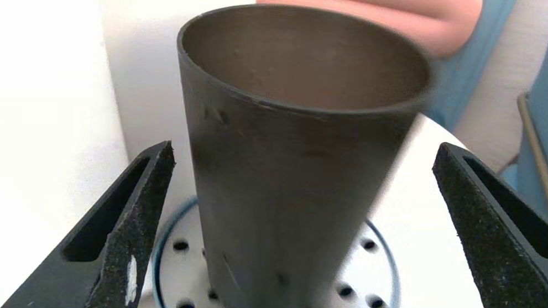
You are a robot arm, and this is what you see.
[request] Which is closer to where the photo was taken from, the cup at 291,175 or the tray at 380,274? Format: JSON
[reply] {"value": "cup"}
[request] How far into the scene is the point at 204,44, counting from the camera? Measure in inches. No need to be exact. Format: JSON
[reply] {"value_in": 5}
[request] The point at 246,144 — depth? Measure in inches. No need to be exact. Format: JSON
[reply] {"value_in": 4}
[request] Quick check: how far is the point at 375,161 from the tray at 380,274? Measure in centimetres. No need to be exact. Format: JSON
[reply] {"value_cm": 10}
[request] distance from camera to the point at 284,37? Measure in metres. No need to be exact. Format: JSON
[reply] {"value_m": 0.15}
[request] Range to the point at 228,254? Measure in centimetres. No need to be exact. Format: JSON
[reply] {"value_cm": 14}
